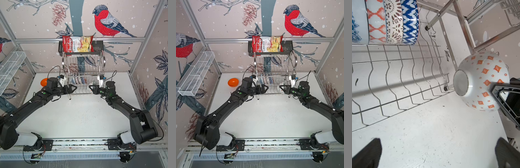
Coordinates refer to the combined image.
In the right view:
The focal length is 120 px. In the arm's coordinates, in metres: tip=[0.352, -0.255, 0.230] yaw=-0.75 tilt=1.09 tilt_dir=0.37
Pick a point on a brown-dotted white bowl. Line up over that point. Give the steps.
Brown-dotted white bowl: at (392, 15)
Where the gripper would land: (369, 140)
Offset right in the image ≈ -0.036 m (as if seen from straight overhead; perspective puts the point's pixel right of the landing spot)
Offset up in the image ≈ 0.180 m
Image right, in the arm's axes = (cos(yaw), sin(yaw)) = (cos(-0.75), sin(-0.75)) = (0.732, -0.682)
Image up, in the arm's axes = (-sin(yaw), cos(yaw)) = (0.682, 0.732)
Move = offset right × image right + offset up × image up = -0.036 × (0.732, -0.682) + 0.180 × (0.682, 0.732) = (0.096, 0.156) m
Target = tip + move = (0.352, -0.255) + (0.096, 0.156) = (0.448, -0.099) m
Length of the move = √(0.096² + 0.156²) = 0.183 m
Lined up before the move (within 0.02 m)? 0.183 ≥ 0.02, so no
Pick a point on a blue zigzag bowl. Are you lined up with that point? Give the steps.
Blue zigzag bowl: at (410, 15)
Where the gripper would land: (369, 140)
Offset right in the image ≈ -0.006 m (as if seen from straight overhead; perspective puts the point's pixel right of the landing spot)
Offset up in the image ≈ 0.199 m
Image right, in the arm's axes = (cos(yaw), sin(yaw)) = (cos(-0.75), sin(-0.75)) = (0.732, -0.682)
Image up, in the arm's axes = (-sin(yaw), cos(yaw)) = (0.682, 0.732)
Move = offset right × image right + offset up × image up = -0.006 × (0.732, -0.682) + 0.199 × (0.682, 0.732) = (0.131, 0.150) m
Target = tip + move = (0.352, -0.255) + (0.131, 0.150) = (0.483, -0.105) m
Length of the move = √(0.131² + 0.150²) = 0.199 m
Lined up (within 0.02 m)? 0.199 ≥ 0.02, so no
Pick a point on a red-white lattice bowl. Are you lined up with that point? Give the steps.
Red-white lattice bowl: at (374, 13)
Where the gripper would land: (369, 140)
Offset right in the image ≈ -0.062 m (as if seen from straight overhead; perspective puts the point's pixel right of the landing spot)
Offset up in the image ≈ 0.164 m
Image right, in the arm's axes = (cos(yaw), sin(yaw)) = (cos(-0.75), sin(-0.75)) = (0.732, -0.682)
Image up, in the arm's axes = (-sin(yaw), cos(yaw)) = (0.682, 0.732)
Move = offset right × image right + offset up × image up = -0.062 × (0.732, -0.682) + 0.164 × (0.682, 0.732) = (0.066, 0.162) m
Target = tip + move = (0.352, -0.255) + (0.066, 0.162) = (0.418, -0.093) m
Length of the move = √(0.066² + 0.162²) = 0.175 m
Lined up (within 0.02 m)? 0.175 ≥ 0.02, so no
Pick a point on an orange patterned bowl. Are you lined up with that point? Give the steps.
Orange patterned bowl: at (475, 75)
Where the gripper would land: (369, 140)
Offset right in the image ≈ 0.096 m
Offset up in the image ≈ 0.092 m
Image right, in the arm's axes = (cos(yaw), sin(yaw)) = (cos(-0.75), sin(-0.75)) = (0.732, -0.682)
Image up, in the arm's axes = (-sin(yaw), cos(yaw)) = (0.682, 0.732)
Move = offset right × image right + offset up × image up = 0.096 × (0.732, -0.682) + 0.092 × (0.682, 0.732) = (0.133, 0.002) m
Target = tip + move = (0.352, -0.255) + (0.133, 0.002) = (0.485, -0.253) m
Length of the move = √(0.133² + 0.002²) = 0.133 m
Lined up (within 0.02 m)? 0.133 ≥ 0.02, so no
